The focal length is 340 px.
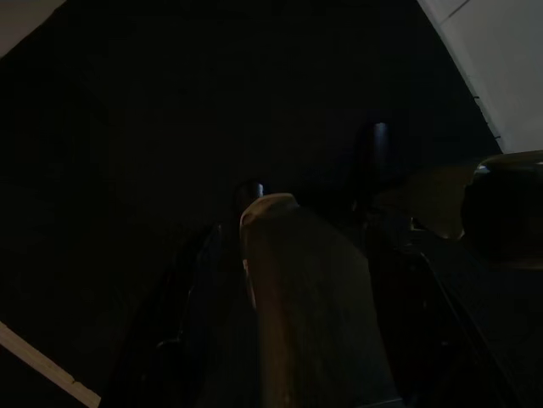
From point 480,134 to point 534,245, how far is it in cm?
47.4

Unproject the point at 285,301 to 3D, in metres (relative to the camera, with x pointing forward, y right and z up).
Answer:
(0.131, 0.006, -0.038)

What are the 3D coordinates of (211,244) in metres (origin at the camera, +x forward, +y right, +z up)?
(0.095, -0.017, -0.011)

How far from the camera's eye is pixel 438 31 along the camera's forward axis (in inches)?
24.47

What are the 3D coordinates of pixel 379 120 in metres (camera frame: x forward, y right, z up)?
(0.615, 0.197, 0.151)

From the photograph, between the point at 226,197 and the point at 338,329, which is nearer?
the point at 338,329

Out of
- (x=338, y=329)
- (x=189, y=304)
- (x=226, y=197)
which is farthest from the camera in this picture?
(x=226, y=197)

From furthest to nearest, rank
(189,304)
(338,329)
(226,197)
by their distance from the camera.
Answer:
(226,197) > (338,329) > (189,304)

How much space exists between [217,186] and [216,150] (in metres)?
0.060

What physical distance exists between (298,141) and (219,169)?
0.145 m

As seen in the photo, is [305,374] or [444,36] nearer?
[305,374]

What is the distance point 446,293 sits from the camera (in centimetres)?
7.1

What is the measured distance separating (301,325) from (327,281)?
1.9 cm

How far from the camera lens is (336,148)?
23.98 inches

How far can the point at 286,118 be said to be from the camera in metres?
0.589

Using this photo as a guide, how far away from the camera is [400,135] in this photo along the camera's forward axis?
0.621 metres

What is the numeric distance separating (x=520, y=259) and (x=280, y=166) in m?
0.393

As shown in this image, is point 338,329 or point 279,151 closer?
point 338,329

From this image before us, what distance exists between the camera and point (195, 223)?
58.1 cm

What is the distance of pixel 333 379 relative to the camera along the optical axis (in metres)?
0.092

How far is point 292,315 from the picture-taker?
12.1 centimetres

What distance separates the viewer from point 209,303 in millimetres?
86

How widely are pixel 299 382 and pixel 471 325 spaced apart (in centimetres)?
5.0
